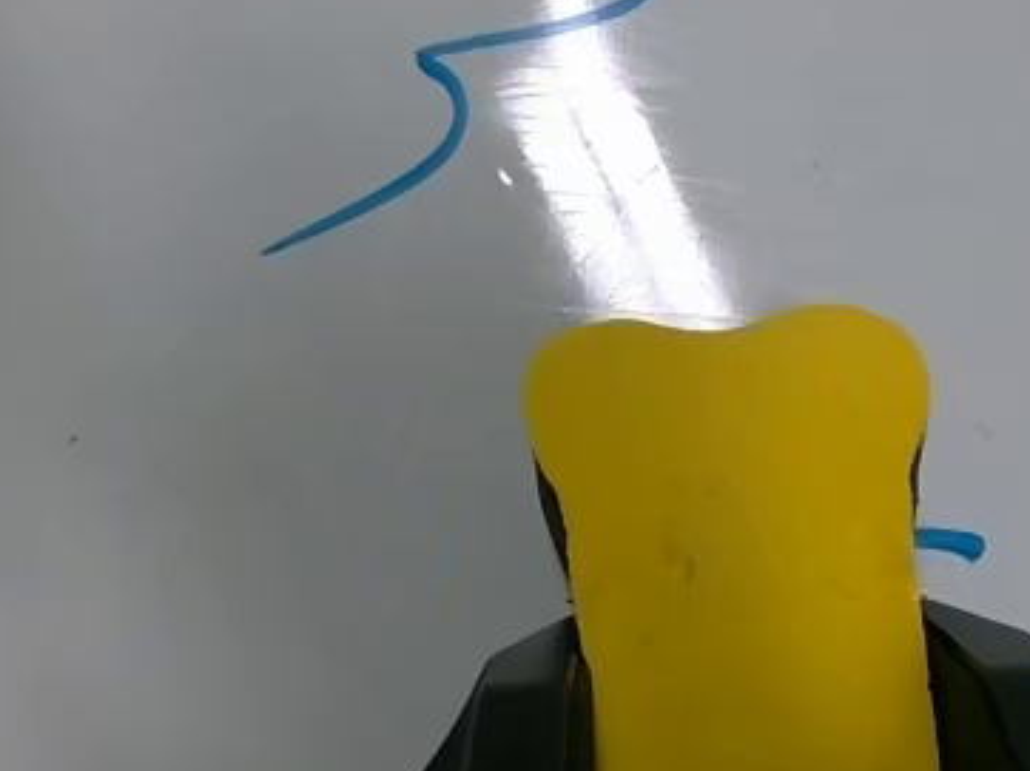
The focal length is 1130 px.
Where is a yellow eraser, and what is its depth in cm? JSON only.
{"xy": [758, 724], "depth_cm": 8.0}
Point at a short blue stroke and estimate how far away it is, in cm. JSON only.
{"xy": [951, 547], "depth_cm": 12.5}
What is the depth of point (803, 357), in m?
0.092
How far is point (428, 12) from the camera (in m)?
0.135
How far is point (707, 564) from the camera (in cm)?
8.5
